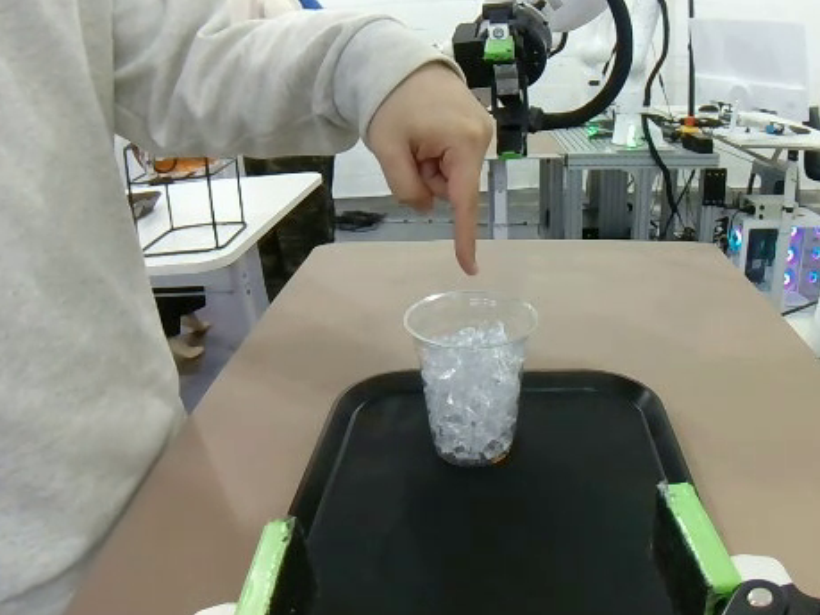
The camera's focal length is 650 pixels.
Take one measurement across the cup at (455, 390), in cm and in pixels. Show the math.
Actual size ~ 12.3 cm
Opposite edges: (442, 456), (476, 291)
Size in the image = sqrt((476 - 442)**2 + (456 - 291)**2) = 168 px
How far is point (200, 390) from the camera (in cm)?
220.2
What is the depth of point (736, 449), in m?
0.465
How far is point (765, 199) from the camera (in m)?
2.529
